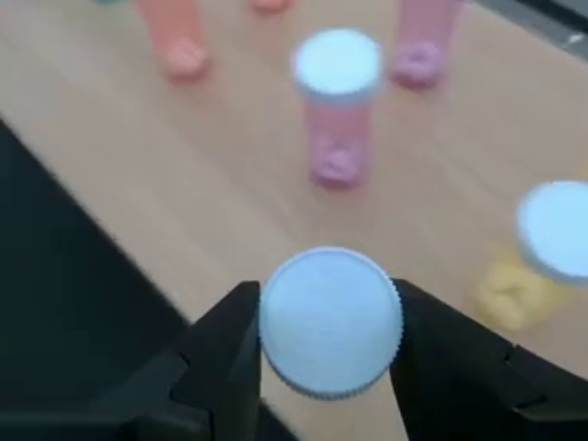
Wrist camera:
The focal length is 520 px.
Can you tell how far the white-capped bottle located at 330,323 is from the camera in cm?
Roughly 9.4 centimeters from the viewpoint.
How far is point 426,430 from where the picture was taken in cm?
Approximately 8.3 centimeters.
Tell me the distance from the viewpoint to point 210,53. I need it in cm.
24.6 centimeters from the camera.
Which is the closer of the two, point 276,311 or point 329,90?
Pretty sure it's point 276,311.
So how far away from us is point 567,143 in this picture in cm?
Estimated at 20.9 centimeters.
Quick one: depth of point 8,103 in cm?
Looks like 24.2 centimeters.
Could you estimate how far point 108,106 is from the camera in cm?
23.6 centimeters.
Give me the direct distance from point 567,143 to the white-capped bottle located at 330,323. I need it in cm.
I'd say 16.1 centimeters.
